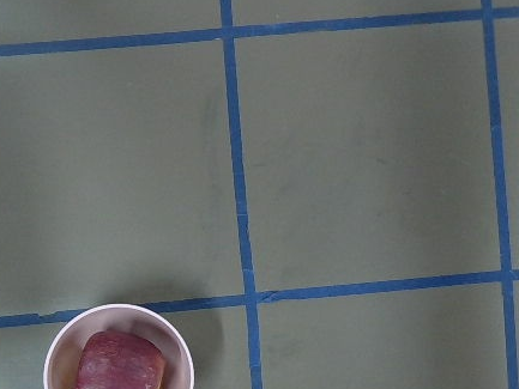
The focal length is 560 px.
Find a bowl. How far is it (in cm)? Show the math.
Location: (131, 318)
Opposite edges: (43, 378), (193, 378)
Apparent span = 193 - 43 = 150 px
True span: about 12.0 cm
Distance from the camera = focal length * true span / apparent span = 560 * 12.0 / 150 = 44.8 cm
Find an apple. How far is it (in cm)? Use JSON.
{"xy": [120, 372], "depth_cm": 44.6}
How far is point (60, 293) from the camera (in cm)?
50.1
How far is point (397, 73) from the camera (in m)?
0.51
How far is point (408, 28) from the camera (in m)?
0.51
